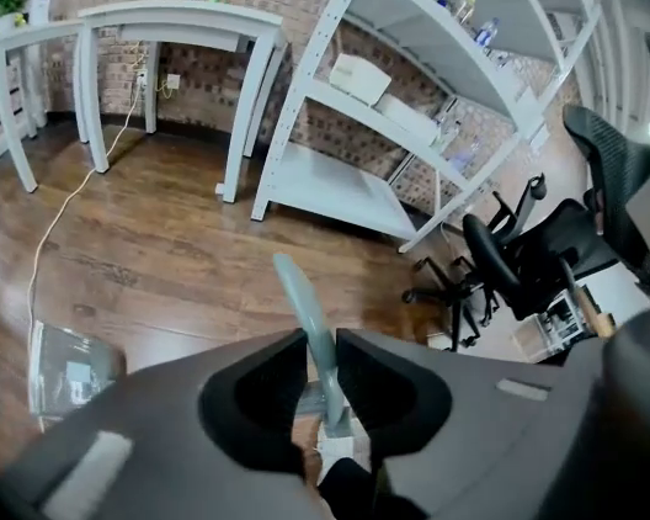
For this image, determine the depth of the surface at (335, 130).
1.023 metres

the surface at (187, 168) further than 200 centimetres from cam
no

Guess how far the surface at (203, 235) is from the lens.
0.645 metres

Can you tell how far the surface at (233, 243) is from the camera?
0.691 metres

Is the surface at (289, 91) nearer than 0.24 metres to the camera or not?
no

